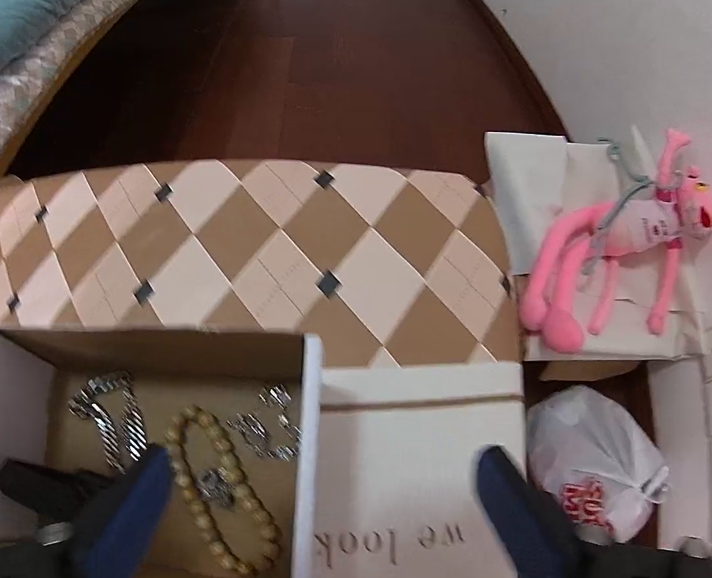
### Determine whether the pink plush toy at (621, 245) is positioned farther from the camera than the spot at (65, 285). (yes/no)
yes

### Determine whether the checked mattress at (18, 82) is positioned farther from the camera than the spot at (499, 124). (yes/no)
no

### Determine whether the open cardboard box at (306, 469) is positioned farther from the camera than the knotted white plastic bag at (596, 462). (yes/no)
no

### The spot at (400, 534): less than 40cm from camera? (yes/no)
yes

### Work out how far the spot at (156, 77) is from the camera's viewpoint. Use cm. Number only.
106.5

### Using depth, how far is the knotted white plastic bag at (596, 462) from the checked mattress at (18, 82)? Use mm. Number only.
1049

